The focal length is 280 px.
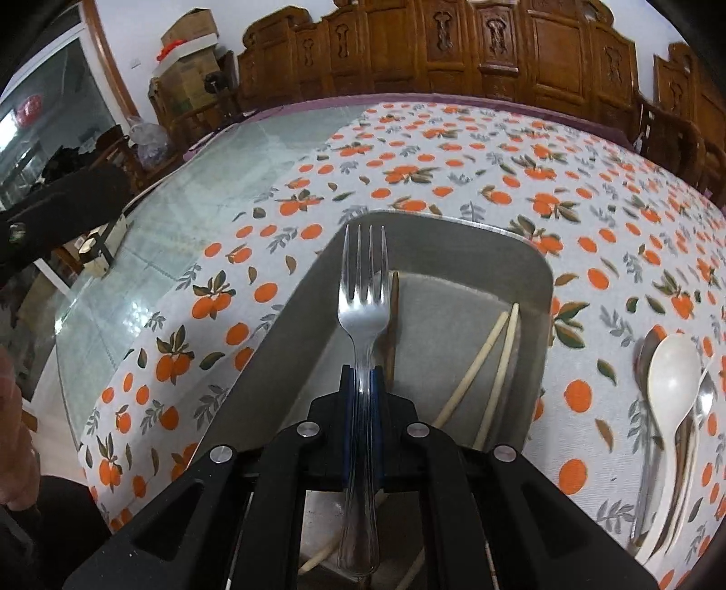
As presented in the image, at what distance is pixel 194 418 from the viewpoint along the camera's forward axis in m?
0.166

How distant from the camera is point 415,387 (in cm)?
15.1

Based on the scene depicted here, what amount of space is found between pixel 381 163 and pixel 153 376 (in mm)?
340

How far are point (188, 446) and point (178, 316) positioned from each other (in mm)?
131

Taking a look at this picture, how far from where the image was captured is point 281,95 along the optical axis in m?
1.209

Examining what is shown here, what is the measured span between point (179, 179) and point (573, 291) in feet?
2.525

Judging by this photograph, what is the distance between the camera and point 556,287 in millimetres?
168

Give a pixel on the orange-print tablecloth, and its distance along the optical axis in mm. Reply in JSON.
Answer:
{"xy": [409, 150], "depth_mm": 322}

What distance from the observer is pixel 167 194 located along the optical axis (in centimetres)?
48.8

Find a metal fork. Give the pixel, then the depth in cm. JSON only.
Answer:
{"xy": [363, 313], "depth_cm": 14.4}

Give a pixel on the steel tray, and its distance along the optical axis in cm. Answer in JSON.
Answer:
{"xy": [522, 254], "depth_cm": 13.2}

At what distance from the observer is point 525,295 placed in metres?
0.144

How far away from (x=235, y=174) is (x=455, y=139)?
370 mm

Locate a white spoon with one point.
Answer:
[672, 372]

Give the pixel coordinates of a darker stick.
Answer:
[393,327]

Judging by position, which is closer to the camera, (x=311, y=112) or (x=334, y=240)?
(x=334, y=240)

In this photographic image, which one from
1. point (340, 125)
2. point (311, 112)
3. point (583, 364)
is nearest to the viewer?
point (583, 364)

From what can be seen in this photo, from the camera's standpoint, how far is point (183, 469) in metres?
0.143

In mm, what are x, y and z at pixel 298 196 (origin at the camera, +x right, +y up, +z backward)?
(-73, 128, -303)

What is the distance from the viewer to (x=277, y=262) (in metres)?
0.240

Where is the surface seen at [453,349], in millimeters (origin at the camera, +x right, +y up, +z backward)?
(55, -26, -159)
